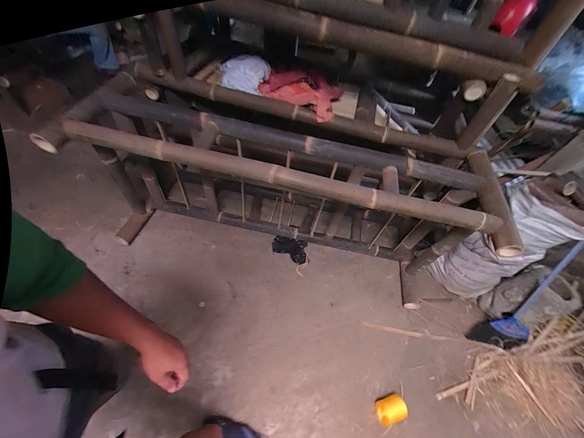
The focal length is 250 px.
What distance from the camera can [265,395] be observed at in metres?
1.109

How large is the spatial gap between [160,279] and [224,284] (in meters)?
0.336

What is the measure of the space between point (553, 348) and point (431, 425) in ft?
2.885

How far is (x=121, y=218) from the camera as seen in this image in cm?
142.6

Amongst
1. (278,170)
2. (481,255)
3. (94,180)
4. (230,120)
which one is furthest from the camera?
(94,180)

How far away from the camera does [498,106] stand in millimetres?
1063

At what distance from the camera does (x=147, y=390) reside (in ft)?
3.494

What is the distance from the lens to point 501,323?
1317 mm

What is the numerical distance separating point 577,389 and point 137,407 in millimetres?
2032

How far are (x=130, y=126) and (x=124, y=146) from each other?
50.4 cm

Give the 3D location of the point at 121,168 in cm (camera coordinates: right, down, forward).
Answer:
(-87.3, -25.7, 128.8)

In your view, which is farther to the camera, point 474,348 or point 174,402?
point 474,348

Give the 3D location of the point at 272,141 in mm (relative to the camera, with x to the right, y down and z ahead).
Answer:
(-83, -327, 1067)

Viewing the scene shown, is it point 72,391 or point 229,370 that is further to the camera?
point 229,370

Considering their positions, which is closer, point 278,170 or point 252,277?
point 278,170

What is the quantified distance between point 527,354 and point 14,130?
123.04 inches

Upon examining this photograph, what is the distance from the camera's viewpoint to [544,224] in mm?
1017

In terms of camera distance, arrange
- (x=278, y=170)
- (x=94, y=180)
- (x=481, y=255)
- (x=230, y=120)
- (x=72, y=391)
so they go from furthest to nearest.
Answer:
(x=94, y=180) → (x=481, y=255) → (x=230, y=120) → (x=278, y=170) → (x=72, y=391)

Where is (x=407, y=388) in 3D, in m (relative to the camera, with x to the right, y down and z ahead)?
(0.547, 0.802, 1.192)

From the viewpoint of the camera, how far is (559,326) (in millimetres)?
1455

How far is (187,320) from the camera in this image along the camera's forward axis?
1.230 m

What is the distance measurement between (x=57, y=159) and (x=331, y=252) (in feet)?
5.770

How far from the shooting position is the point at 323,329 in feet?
4.323
